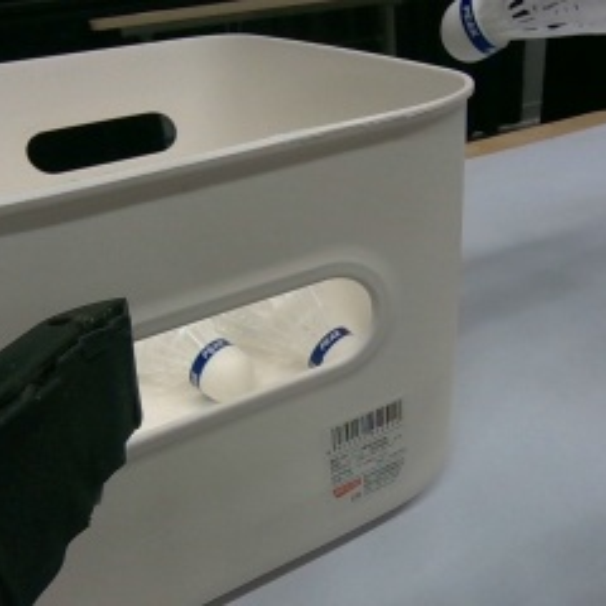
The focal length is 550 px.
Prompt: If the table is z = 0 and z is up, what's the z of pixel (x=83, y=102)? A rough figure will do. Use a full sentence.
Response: Measured up from the table, pixel (x=83, y=102) is at 12 centimeters.

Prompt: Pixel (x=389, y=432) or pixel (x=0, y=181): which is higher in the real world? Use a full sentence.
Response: Of pixel (x=389, y=432) and pixel (x=0, y=181), pixel (x=0, y=181) is higher.

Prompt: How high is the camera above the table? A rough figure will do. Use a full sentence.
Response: The lens's height over the table is 18 centimeters.

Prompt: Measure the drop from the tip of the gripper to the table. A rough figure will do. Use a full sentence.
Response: To bring its tips level with the table, the hand must descend 11 centimeters.

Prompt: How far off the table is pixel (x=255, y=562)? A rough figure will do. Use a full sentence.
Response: Relative to the table, the height of pixel (x=255, y=562) is 2 centimeters.

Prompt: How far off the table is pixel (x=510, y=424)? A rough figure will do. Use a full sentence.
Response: Measured up from the table, pixel (x=510, y=424) is at 0 centimeters.

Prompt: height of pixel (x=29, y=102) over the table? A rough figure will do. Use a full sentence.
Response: Measured up from the table, pixel (x=29, y=102) is at 13 centimeters.

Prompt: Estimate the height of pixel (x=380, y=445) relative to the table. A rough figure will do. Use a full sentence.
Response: Measured up from the table, pixel (x=380, y=445) is at 5 centimeters.

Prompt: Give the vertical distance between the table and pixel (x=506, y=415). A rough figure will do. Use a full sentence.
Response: Pixel (x=506, y=415) is 0 centimeters above the table.

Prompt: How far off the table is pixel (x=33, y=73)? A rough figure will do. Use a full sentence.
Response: Relative to the table, the height of pixel (x=33, y=73) is 14 centimeters.

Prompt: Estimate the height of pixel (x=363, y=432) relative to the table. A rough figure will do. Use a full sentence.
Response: Relative to the table, the height of pixel (x=363, y=432) is 5 centimeters.

